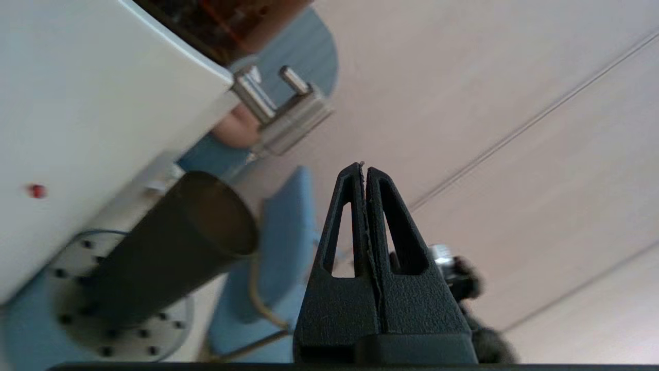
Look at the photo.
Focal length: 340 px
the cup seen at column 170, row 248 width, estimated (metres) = 0.065
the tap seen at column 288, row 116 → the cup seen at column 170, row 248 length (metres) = 0.122
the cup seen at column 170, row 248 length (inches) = 5.5
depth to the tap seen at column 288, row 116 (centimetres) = 22.2
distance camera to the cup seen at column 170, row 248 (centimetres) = 23.2
